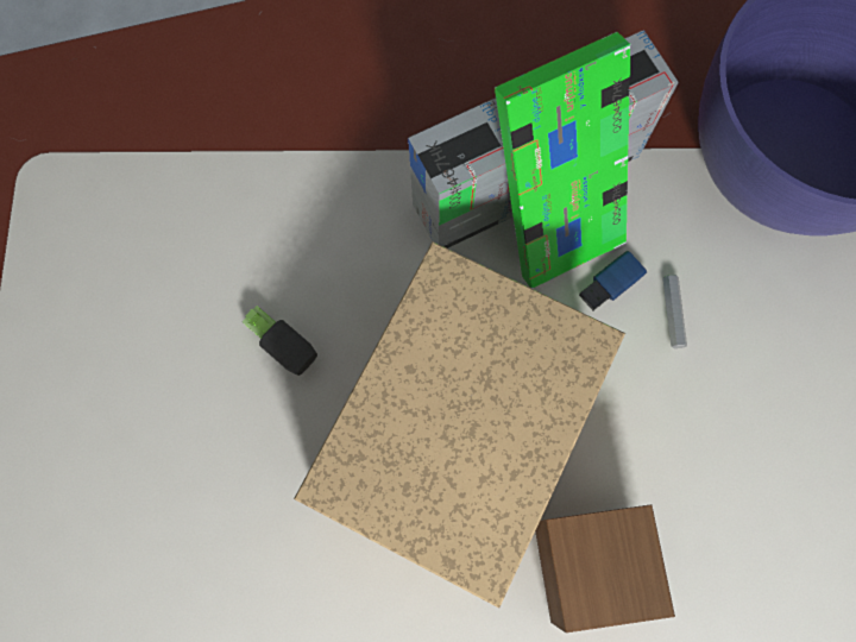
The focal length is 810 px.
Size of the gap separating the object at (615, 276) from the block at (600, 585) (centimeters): 10.5
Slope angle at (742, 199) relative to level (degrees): 77
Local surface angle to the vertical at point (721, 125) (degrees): 2
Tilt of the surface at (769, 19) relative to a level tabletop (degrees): 83
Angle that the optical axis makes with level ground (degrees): 75
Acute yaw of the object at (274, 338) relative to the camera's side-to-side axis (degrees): 41
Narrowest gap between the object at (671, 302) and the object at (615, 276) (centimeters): 0.9
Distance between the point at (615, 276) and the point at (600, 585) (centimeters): 16.4
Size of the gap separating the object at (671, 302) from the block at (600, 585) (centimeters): 8.8
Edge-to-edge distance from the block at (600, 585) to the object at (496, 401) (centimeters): 0.5
